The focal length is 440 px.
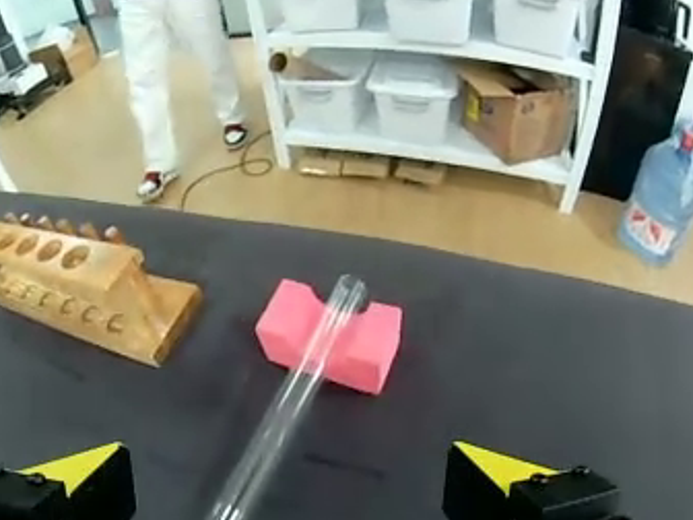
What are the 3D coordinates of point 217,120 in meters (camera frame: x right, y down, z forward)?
(-0.669, -0.755, 2.176)

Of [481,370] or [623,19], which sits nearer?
[481,370]

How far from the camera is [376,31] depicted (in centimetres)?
126.7

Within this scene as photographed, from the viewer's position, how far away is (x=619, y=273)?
1.305 meters

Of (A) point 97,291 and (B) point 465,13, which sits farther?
(B) point 465,13

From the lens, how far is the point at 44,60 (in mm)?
2990

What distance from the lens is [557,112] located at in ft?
4.387

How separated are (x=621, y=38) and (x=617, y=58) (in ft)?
0.264

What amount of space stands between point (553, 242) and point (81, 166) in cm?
232.2

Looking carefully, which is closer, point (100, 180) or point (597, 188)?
point (597, 188)

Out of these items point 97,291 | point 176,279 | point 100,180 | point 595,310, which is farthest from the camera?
point 100,180

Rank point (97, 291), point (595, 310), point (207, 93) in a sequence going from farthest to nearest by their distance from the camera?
point (207, 93) → point (595, 310) → point (97, 291)

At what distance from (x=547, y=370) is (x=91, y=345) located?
33.5cm

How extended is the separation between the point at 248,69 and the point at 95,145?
1.110 meters

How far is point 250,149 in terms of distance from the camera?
193.1 cm

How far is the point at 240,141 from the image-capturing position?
6.424ft

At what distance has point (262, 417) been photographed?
0.253 metres

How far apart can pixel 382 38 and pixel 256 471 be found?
134.1 centimetres

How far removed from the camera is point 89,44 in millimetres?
3249

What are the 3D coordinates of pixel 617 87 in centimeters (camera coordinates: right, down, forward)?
(96.9, -62.3, 124.0)

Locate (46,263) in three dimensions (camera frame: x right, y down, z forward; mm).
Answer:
(-194, -2, 236)

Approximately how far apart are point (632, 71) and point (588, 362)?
4.713ft

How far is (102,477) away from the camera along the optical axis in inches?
3.07
